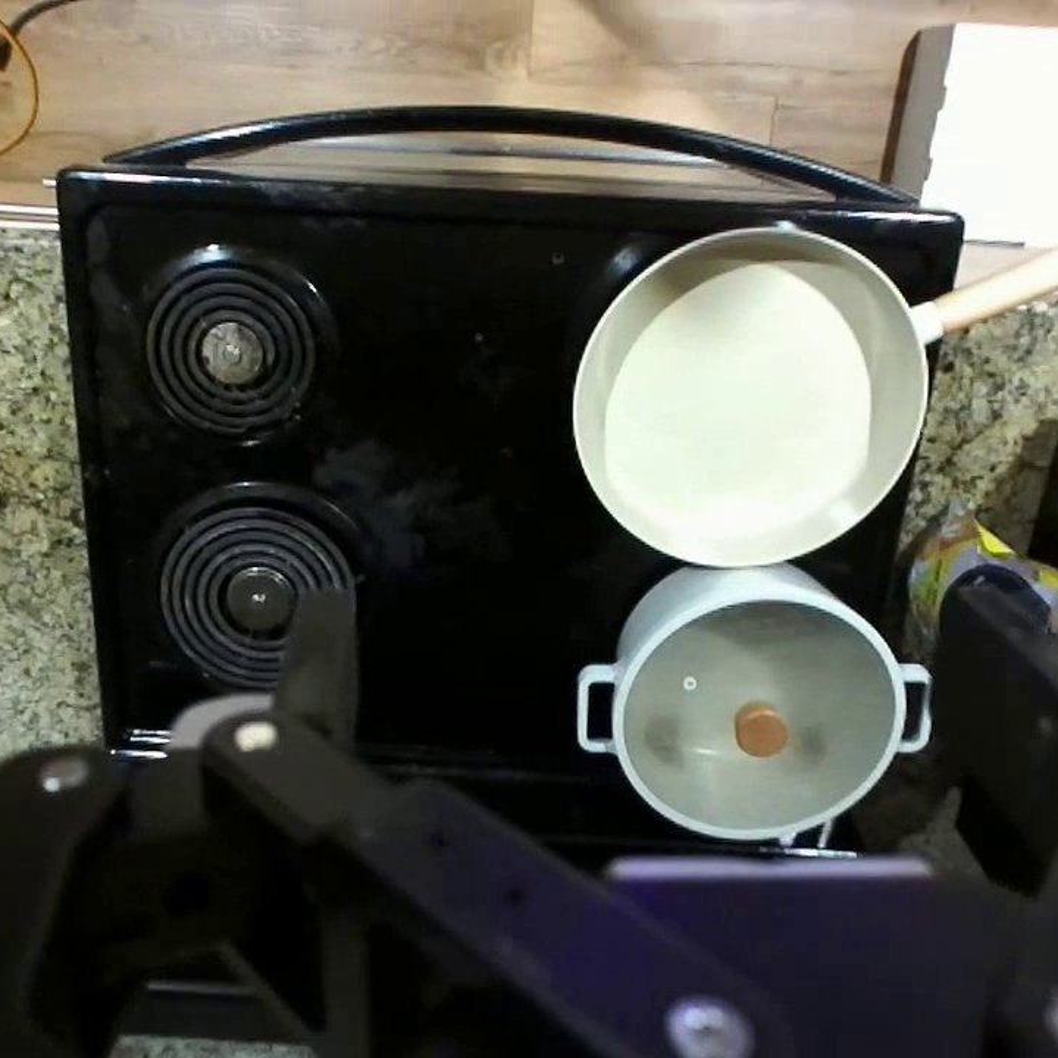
[INFO] true width of the pale two-handled pot seen at (x=758, y=678) (inches): 10.1
[INFO] direct distance the handle seen at (x=732, y=152)–the pale two-handled pot seen at (x=758, y=678) (inches): 18.3
